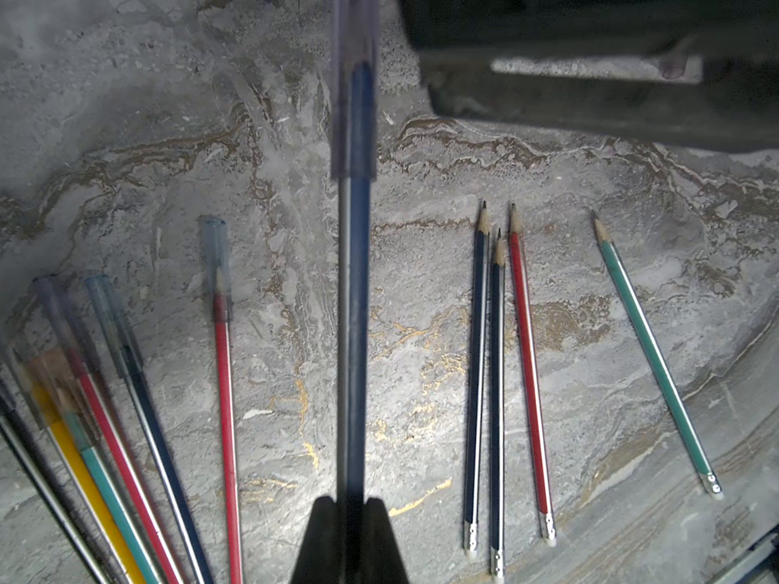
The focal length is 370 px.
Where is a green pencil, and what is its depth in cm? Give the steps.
Location: (614, 264)
Opposite edges: (592, 214), (717, 497)
Span in pixels = √((717 − 592)² + (497 − 214)²) = 309 px
True span ≈ 18.2 cm
Depth = focal length × true span / span in pixels = 370 × 18.2 / 309 = 21.8 cm
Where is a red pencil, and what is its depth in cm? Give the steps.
Location: (529, 371)
Opposite edges: (512, 204), (549, 545)
Span in pixels = √((549 − 512)² + (545 − 204)²) = 343 px
True span ≈ 18.4 cm
Depth = focal length × true span / span in pixels = 370 × 18.4 / 343 = 19.8 cm
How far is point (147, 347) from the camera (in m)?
0.184
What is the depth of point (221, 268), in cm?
18.7
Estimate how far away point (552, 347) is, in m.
0.215
